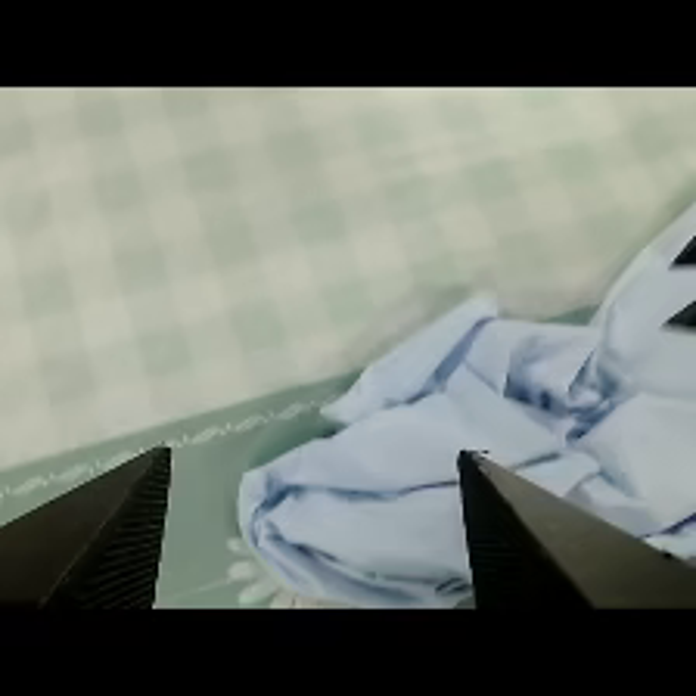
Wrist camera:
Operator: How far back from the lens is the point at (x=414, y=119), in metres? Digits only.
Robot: 0.670
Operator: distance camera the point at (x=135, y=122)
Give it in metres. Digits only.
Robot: 0.656
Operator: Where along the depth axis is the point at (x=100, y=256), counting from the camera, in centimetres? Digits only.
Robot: 61.9
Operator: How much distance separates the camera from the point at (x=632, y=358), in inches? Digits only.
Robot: 23.9
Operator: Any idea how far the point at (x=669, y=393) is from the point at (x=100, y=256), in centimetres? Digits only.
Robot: 47.7
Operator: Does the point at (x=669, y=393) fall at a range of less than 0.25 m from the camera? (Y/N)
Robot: N
